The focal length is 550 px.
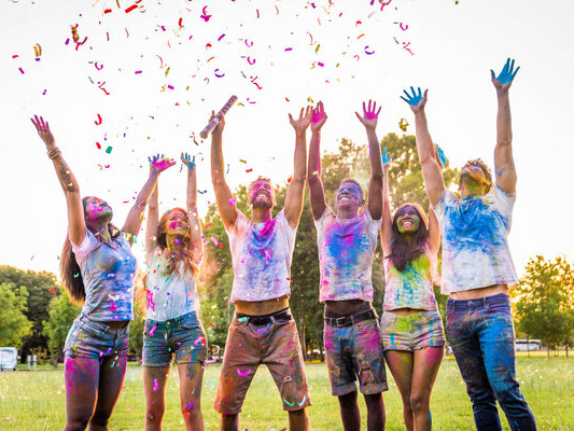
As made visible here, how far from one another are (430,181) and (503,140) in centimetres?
81

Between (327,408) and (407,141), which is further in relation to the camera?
(407,141)

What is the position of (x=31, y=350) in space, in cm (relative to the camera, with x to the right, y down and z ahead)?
(-3105, 1644, 6710)

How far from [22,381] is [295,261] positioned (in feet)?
43.6

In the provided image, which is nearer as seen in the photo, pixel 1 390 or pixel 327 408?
pixel 327 408

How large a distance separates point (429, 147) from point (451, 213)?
2.46 feet

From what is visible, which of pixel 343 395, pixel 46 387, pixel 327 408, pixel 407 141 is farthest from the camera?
pixel 407 141

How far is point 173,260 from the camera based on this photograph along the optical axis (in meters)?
6.22

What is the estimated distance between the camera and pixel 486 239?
16.4 feet

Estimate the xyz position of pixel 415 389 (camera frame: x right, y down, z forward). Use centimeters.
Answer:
(120, 163, 518)

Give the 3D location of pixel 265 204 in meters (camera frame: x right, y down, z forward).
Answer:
(-0.23, -0.12, 5.87)

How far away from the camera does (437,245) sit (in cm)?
612

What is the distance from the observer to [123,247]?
5.76 metres

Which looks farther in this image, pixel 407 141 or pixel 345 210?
pixel 407 141

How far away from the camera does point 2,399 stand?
1296 cm

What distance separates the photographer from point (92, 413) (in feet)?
16.5

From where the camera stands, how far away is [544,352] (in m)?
76.5

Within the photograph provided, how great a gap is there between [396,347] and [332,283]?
2.88ft

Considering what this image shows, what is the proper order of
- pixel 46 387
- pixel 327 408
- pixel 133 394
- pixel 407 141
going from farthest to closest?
pixel 407 141 > pixel 46 387 > pixel 133 394 > pixel 327 408

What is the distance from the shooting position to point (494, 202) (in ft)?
16.9

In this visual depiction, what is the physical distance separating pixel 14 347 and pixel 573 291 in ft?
169

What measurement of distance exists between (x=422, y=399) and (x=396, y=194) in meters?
24.2

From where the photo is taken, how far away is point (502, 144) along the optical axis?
5.08m
